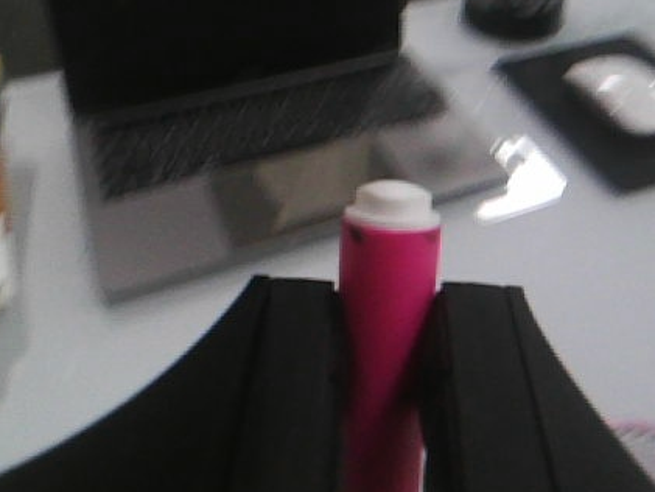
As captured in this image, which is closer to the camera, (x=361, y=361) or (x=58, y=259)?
(x=361, y=361)

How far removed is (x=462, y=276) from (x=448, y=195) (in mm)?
77

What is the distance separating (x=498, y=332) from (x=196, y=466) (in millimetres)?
45

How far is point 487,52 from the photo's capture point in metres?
0.725

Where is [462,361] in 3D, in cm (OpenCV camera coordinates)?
(1.7, 1.4, 9.6)

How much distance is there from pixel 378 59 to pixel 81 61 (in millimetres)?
257

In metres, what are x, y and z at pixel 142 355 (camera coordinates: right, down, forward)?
(-0.108, 0.063, 0.470)

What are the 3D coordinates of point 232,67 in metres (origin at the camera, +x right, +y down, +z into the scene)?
(-0.083, -0.156, 0.665)

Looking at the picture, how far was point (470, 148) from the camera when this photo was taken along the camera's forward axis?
595 millimetres

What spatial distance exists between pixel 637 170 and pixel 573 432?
1.777ft

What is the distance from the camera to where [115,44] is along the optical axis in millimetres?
620

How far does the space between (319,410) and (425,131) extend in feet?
1.778

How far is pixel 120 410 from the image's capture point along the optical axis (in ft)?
0.275

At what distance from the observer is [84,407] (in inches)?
17.55

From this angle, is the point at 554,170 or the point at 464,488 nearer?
the point at 464,488

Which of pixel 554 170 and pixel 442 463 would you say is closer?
pixel 442 463

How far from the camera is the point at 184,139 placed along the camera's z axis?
614 mm

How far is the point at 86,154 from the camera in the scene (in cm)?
60.2

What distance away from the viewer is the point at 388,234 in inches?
4.21

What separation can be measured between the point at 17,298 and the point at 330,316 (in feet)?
1.466

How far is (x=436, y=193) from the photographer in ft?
1.816

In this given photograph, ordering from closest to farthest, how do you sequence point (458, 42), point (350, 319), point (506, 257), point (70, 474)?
point (70, 474) → point (350, 319) → point (506, 257) → point (458, 42)

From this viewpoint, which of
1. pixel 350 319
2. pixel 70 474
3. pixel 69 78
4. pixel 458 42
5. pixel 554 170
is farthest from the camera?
pixel 458 42
